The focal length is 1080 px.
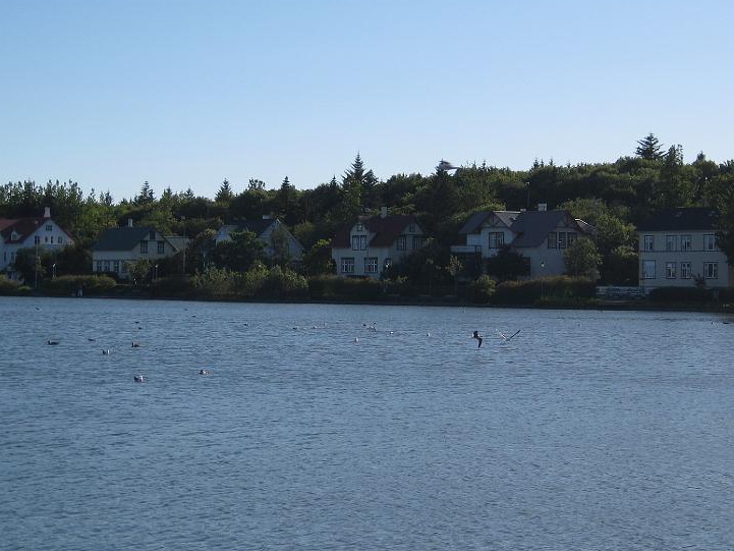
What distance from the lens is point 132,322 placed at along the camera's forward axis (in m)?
74.7

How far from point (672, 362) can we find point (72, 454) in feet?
100.0

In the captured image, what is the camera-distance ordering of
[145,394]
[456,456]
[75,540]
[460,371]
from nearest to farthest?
[75,540]
[456,456]
[145,394]
[460,371]

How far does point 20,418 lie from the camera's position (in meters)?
27.9

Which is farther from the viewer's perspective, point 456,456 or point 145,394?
point 145,394

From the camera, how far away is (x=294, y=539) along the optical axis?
16013 mm

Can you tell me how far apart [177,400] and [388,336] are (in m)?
30.4

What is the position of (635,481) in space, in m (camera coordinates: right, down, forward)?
(5.10, 3.90, 20.37)

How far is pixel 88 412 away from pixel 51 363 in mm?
15896

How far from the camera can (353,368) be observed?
42953 mm

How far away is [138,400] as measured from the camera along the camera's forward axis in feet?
105

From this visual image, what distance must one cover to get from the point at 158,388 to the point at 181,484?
16.1 m

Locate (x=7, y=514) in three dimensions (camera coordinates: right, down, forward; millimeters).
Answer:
(-5692, 3793, 17291)

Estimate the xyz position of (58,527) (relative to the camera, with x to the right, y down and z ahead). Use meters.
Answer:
(-4.70, 3.84, 16.62)

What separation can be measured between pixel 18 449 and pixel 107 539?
7.94 meters

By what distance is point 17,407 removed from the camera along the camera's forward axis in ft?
98.3

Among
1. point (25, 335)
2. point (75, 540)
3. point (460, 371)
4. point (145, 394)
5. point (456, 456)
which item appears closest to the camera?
point (75, 540)

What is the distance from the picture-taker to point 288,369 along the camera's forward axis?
42.4 meters

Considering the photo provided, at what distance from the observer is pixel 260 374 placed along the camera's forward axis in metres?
40.3

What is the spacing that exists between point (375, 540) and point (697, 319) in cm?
6577

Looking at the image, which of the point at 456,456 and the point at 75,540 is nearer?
the point at 75,540

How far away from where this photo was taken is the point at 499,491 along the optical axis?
19.4 metres

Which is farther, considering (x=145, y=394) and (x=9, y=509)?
(x=145, y=394)
